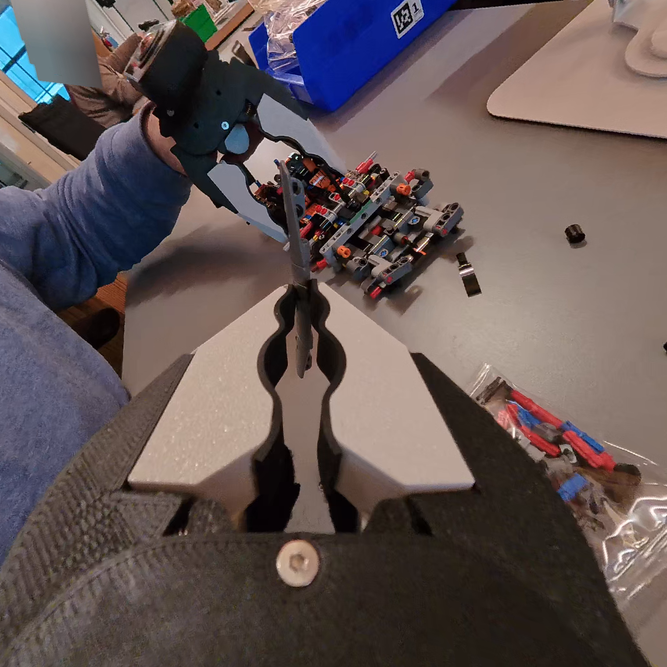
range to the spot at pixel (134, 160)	0.327m.
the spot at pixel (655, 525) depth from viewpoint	0.141m.
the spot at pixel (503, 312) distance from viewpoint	0.209m.
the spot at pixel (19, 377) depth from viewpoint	0.254m.
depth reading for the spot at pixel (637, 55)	0.247m.
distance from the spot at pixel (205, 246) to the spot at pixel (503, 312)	0.373m.
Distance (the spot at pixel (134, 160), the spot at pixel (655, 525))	0.437m.
